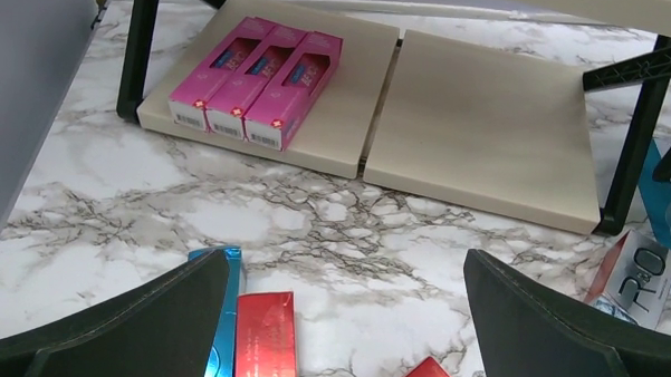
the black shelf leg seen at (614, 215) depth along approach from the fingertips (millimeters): 177
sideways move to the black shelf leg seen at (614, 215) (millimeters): right: 250
